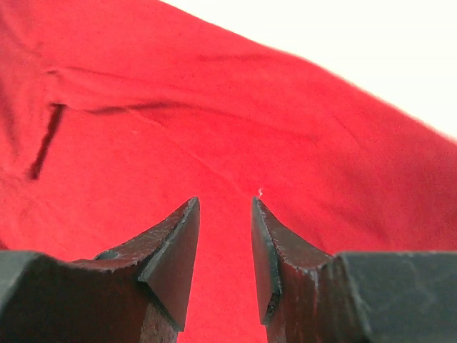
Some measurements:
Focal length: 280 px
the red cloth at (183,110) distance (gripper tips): 5.1 inches
